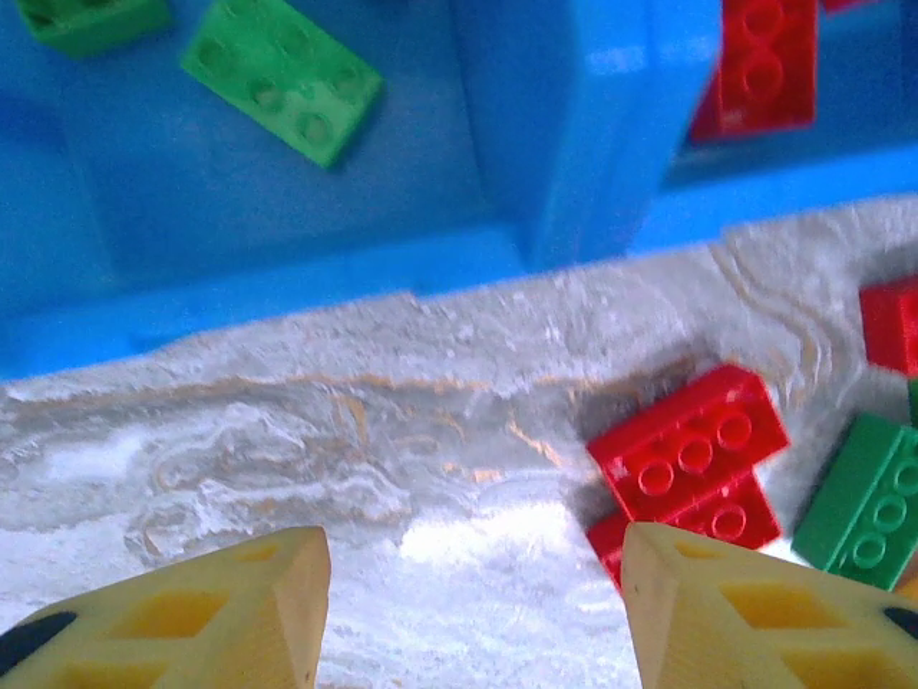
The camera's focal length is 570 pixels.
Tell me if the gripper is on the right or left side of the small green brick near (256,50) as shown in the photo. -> right
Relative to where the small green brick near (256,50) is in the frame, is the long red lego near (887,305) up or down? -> down
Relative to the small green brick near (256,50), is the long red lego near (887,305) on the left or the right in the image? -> right
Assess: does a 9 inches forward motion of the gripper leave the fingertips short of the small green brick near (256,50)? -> nope
